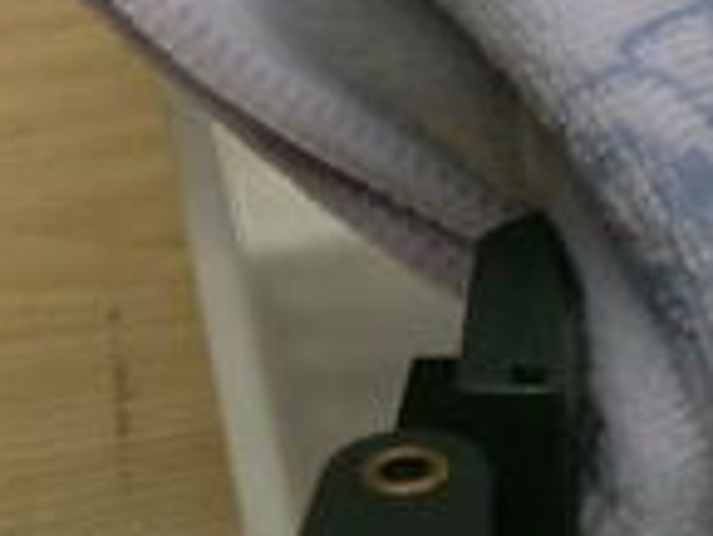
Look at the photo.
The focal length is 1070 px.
**Question:** how far is the point at (523, 405) from the point at (381, 356) in real life
(in inches)
**Answer:** 5.9

**Question:** Depth estimate for the point at (700, 149), please. (in inches)
**Answer:** 3.4

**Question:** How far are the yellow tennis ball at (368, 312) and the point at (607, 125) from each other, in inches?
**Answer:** no yellow tennis ball in this image

